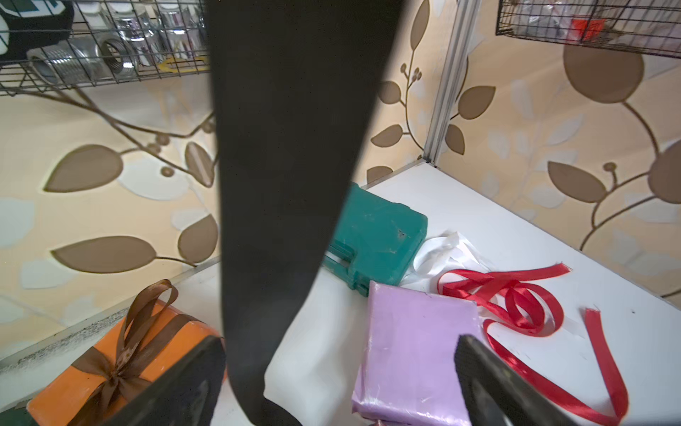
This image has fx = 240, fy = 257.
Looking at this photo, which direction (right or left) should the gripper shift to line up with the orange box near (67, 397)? Left
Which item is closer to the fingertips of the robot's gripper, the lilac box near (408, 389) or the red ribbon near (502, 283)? The lilac box
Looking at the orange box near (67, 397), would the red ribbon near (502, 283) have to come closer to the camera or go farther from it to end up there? Closer
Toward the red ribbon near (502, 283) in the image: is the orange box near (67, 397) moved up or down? Up
